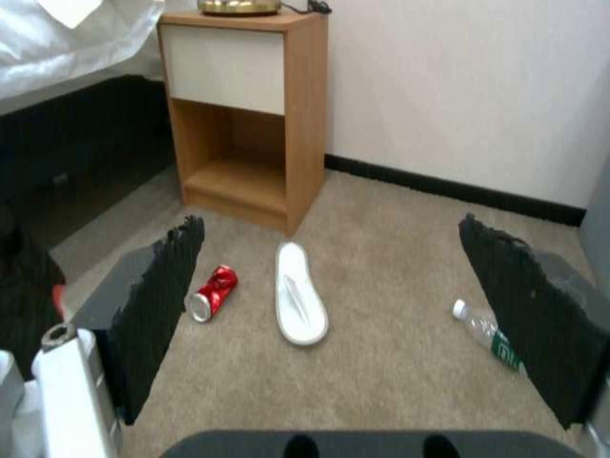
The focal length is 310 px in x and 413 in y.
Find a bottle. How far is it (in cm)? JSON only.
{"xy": [481, 323], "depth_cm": 65.2}
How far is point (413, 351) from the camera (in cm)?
64.2
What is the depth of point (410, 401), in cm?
56.8
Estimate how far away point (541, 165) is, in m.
0.940
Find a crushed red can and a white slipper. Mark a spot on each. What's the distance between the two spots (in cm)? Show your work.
Crushed red can: at (204, 303), depth: about 67.5 cm
White slipper: at (299, 307), depth: about 67.8 cm
Offset in the image plane: about 20.8 cm
Depth offset = 67.8 - 67.5 = 0.3 cm
Total distance = sqrt(offset in the image plane^2 + depth offset^2) = sqrt(20.8^2 + 0.3^2) = 20.8 cm
